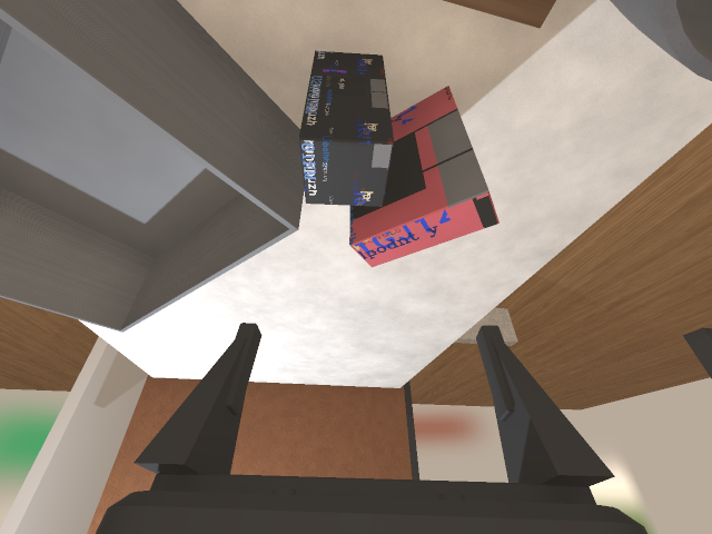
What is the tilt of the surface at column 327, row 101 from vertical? 0 deg
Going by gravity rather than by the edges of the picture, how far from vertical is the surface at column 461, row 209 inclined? 89 deg
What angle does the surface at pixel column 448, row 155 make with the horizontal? 90 deg
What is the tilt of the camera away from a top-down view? 55 deg
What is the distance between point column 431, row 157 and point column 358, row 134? 58 millimetres
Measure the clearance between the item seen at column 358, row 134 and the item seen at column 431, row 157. 7 millimetres
